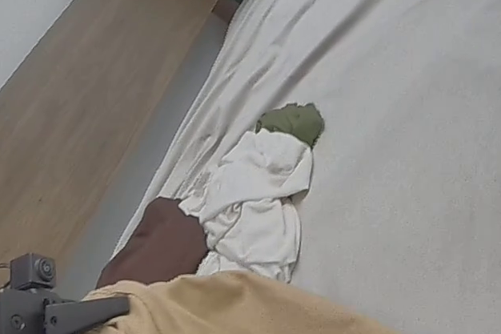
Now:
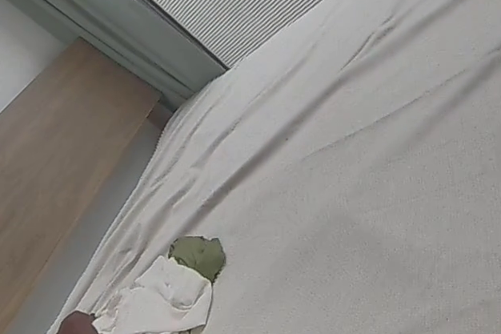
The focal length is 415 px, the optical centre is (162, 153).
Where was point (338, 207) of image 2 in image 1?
[453, 50]
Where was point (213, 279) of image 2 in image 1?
[312, 144]
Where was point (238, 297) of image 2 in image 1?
[343, 157]
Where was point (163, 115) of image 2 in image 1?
[229, 6]
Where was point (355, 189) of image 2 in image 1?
[470, 31]
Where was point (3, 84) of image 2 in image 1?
out of view
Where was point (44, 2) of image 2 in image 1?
out of view
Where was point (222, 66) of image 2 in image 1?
out of view
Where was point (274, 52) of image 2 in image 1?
out of view
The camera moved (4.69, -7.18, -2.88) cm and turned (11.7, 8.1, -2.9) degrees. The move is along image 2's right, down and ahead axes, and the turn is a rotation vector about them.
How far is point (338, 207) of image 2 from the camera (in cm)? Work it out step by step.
Same point in image 1: (453, 50)
Lens distortion: too large to triangulate
Depth by eye: about 45.0 cm
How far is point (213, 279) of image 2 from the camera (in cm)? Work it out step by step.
Same point in image 1: (312, 144)
Lens distortion: too large to triangulate
Depth by eye: about 57.4 cm
